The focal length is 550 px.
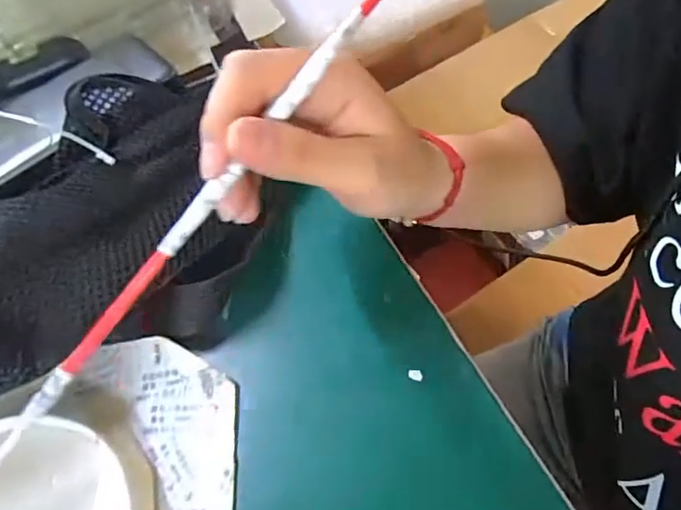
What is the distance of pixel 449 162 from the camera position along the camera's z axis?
27.4cm

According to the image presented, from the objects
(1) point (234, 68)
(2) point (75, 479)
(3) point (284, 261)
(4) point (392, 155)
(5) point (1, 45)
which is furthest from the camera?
(5) point (1, 45)

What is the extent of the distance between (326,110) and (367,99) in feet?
0.057

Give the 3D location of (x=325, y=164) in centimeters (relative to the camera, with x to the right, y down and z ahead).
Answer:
(-0.4, -3.5, 21.4)

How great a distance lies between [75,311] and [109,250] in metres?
0.031

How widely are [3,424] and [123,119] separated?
15.5cm

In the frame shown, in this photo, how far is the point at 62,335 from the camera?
27.2 centimetres

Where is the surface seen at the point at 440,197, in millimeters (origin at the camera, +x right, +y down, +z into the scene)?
(52, -29, 272)

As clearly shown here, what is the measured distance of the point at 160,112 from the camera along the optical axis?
1.049 ft

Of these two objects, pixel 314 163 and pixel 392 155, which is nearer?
pixel 314 163

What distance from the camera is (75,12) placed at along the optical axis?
14.35 inches

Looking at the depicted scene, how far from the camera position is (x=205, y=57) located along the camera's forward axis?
0.415 m

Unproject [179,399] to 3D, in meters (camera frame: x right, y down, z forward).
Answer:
(-0.072, 0.068, 0.279)

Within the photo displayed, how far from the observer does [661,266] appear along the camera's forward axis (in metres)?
0.241

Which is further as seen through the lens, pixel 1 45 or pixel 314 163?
pixel 1 45

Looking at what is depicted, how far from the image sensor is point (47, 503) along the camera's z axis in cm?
25.9

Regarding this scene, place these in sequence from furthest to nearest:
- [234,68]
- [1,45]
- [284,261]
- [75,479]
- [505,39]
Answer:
[505,39] → [1,45] → [284,261] → [75,479] → [234,68]

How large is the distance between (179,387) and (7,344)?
0.072 m

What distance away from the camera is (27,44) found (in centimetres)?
36.1

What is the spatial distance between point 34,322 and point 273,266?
0.106m

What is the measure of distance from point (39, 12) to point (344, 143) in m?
0.242

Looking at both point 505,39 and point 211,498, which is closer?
point 211,498

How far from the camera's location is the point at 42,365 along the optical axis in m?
0.267
